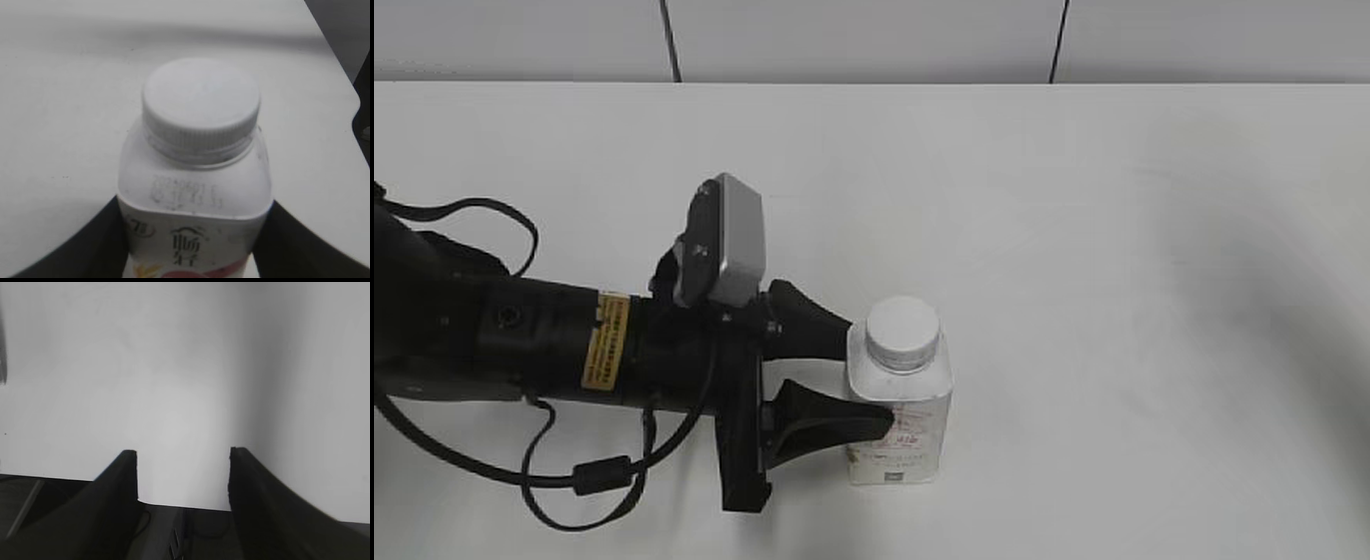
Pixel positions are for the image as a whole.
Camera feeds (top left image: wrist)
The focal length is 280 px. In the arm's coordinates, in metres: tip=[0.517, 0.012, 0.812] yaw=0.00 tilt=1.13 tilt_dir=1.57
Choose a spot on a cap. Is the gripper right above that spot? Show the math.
Cap: at (200, 101)
Where the gripper would land: (191, 213)
Gap right in the picture ≈ 0.002 m
Gap up in the picture ≈ 0.007 m
Picture right, in the arm's axes = (cos(yaw), sin(yaw)) = (cos(0.00), sin(0.00)) = (1.000, 0.000)
Picture up, in the arm's axes = (-sin(yaw), cos(yaw)) = (0.000, 1.000)
Move = gap right × picture right + gap up × picture up = 0.002 × (1.000, 0.000) + 0.007 × (0.000, 1.000) = (0.002, 0.007) m
Target = tip + move = (0.517, 0.012) + (0.002, 0.007) = (0.519, 0.019) m
Distance to move = √(0.002² + 0.007²) = 0.007 m
Lined up (within 0.02 m)? 0.007 < 0.02, so yes
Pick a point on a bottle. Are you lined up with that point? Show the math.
Bottle: at (194, 209)
Where the gripper would land: (191, 213)
Gap right in the picture ≈ 0.000 m
Gap up in the picture ≈ -0.015 m
Picture right, in the arm's axes = (cos(yaw), sin(yaw)) = (cos(0.00), sin(0.00)) = (1.000, 0.000)
Picture up, in the arm's axes = (-sin(yaw), cos(yaw)) = (0.000, 1.000)
Move = gap right × picture right + gap up × picture up = 0.000 × (1.000, 0.000) + (-0.015) × (0.000, 1.000) = (0.000, -0.015) m
Target = tip + move = (0.517, 0.012) + (0.000, -0.015) = (0.517, -0.003) m
Distance to move = √(0.000² + (-0.015)²) = 0.015 m
Lined up (within 0.02 m)? 0.015 < 0.02, so yes
